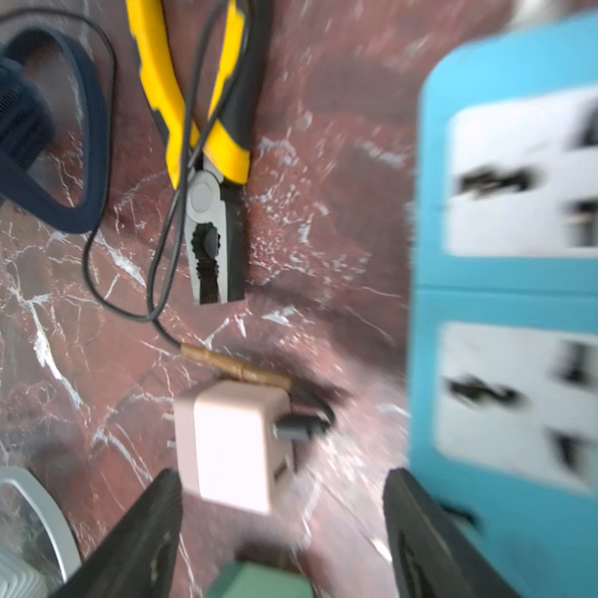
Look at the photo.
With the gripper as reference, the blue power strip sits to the right.
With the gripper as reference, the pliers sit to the left.
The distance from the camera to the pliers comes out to 14.0 cm.
